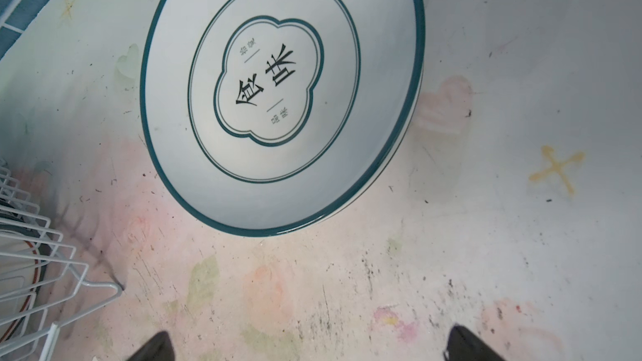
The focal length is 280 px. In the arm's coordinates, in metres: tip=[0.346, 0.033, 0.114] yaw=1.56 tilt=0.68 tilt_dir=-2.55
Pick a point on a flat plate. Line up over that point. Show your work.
Flat plate: pixel (280, 164)
Going straight down, the gripper lands at: (366, 276)
Offset right in the image: about -0.054 m
Offset up in the image: about 0.070 m
Image right, in the arm's axes = (cos(yaw), sin(yaw)) = (cos(1.56), sin(1.56)) = (0.011, 1.000)
Image up, in the arm's axes = (-sin(yaw), cos(yaw)) = (-1.000, 0.011)
Move = offset right * image right + offset up * image up = -0.054 * (0.011, 1.000) + 0.070 * (-1.000, 0.011) = (-0.071, -0.053) m
Goal = tip + move = (0.346, 0.033) + (-0.071, -0.053) = (0.275, -0.020) m
Distance to move = sqrt((-0.071)^2 + (-0.053)^2) = 0.089 m
Lined up to begin with (within 0.02 m)? 0.089 >= 0.02, so no
